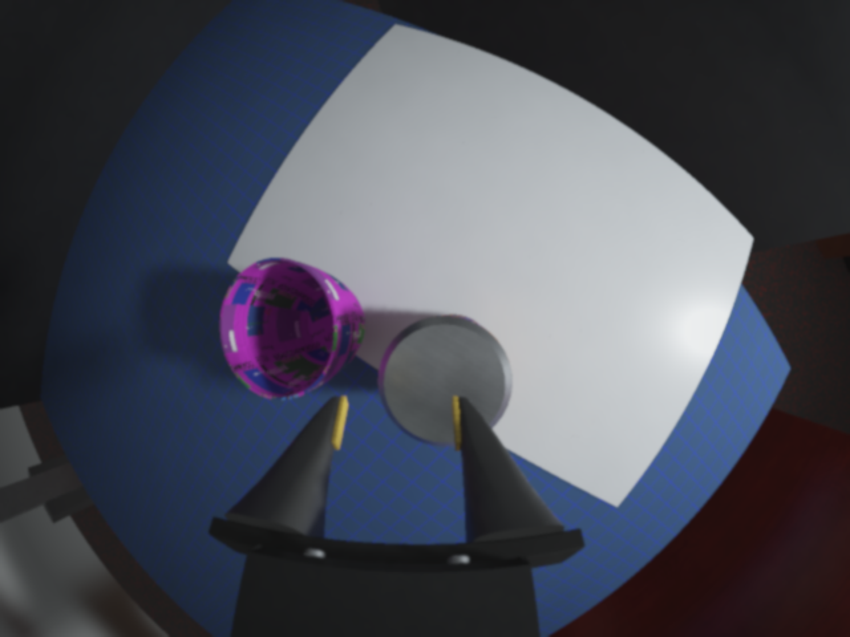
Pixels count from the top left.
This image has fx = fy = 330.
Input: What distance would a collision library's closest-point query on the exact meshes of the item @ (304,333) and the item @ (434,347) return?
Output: 29 mm.
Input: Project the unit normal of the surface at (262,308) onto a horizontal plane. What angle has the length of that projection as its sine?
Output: 84 deg.
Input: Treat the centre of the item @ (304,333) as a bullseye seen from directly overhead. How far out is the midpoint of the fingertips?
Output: 91 mm.
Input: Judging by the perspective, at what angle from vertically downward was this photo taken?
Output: 7 deg.
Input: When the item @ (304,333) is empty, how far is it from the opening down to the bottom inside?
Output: 100 mm.
